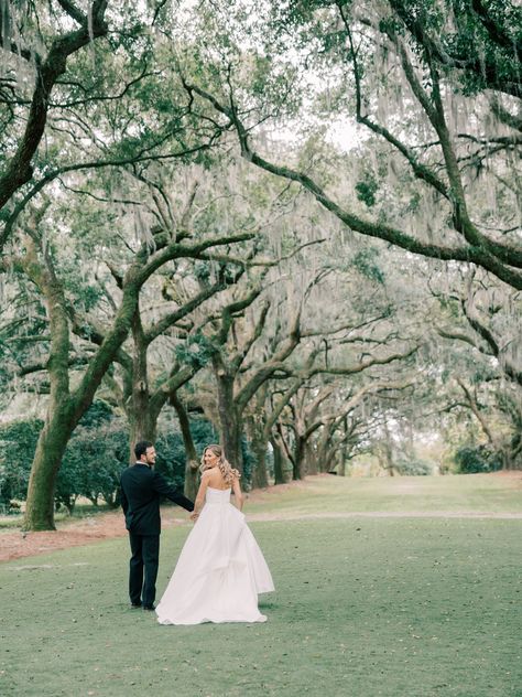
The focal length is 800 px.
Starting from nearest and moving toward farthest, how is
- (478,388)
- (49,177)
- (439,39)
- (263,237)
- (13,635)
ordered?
(13,635) < (439,39) < (49,177) < (263,237) < (478,388)

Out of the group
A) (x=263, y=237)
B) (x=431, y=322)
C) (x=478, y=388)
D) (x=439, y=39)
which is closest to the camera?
(x=439, y=39)

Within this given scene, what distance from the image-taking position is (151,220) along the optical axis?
17422 mm

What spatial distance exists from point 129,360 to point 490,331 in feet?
31.5

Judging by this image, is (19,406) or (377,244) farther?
(19,406)

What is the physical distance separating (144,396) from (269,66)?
812 centimetres

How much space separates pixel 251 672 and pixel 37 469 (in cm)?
1142

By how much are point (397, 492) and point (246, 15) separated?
20.6 meters

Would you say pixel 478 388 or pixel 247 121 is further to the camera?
pixel 478 388

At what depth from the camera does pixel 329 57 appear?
483 inches

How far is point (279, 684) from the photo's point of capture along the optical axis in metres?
4.53

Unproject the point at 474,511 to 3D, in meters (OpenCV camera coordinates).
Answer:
(5.17, 3.94, 19.50)

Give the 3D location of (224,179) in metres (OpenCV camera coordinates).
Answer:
(-0.79, -3.61, 17.17)

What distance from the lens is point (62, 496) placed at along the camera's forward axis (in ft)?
75.4

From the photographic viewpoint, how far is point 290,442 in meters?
48.4

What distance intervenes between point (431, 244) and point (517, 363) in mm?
12991

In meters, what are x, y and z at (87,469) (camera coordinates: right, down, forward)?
(-4.94, 3.43, 22.88)

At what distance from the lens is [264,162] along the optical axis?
11.6m

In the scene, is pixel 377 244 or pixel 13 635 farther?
pixel 377 244

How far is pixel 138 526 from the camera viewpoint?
285 inches

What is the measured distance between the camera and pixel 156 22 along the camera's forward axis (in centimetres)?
1183

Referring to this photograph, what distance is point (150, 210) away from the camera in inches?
648

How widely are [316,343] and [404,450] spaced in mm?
32338
